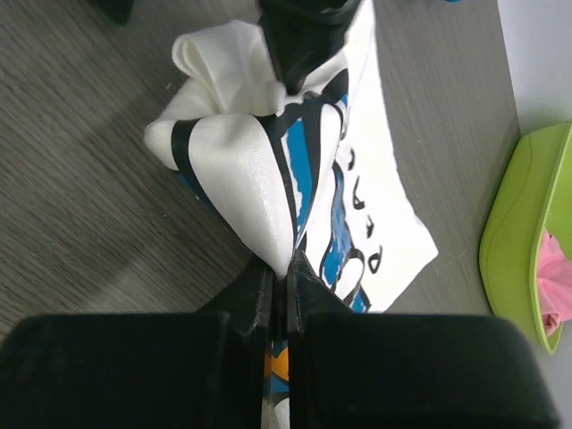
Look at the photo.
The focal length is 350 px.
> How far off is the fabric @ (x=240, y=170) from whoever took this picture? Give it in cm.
9.7 cm
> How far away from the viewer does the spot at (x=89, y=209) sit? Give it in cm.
16.4 cm
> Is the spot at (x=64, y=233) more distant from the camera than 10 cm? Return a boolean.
True
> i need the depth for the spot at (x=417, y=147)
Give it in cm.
37.4 cm
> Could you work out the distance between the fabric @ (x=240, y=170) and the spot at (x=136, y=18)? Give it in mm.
130 mm
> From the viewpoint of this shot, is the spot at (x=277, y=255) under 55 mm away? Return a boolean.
False
